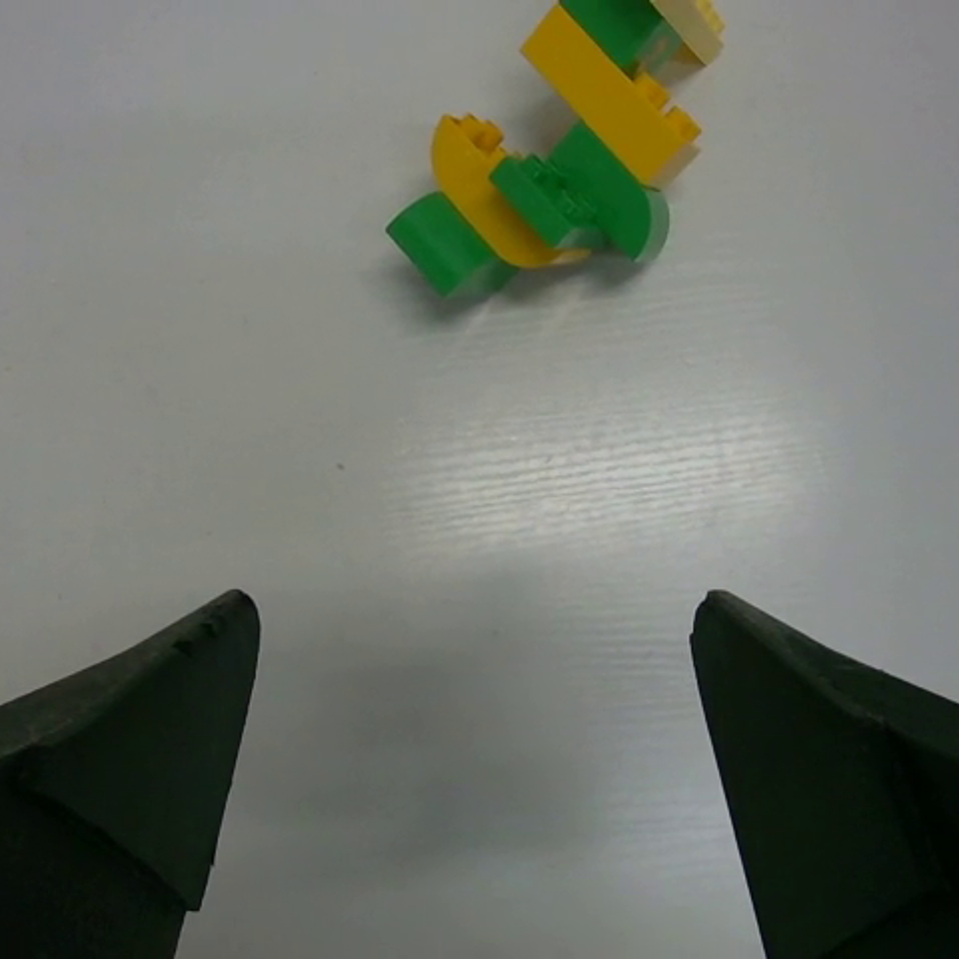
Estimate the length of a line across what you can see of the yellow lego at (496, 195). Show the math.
True size: about 6.1 cm
Opposite edges: (441, 119), (546, 265)
Apparent size = sqrt((546 - 441)^2 + (265 - 119)^2) = 180 px
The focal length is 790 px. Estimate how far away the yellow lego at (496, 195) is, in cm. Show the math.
Depth = focal length * true size / apparent size = 790 * 6.1 / 180 = 26.8 cm
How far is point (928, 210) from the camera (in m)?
0.306
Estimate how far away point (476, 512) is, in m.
0.297
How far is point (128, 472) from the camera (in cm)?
29.9
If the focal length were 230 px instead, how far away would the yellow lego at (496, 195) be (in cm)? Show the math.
Depth = focal length * true size / apparent size = 230 * 6.1 / 180 = 7.8 cm
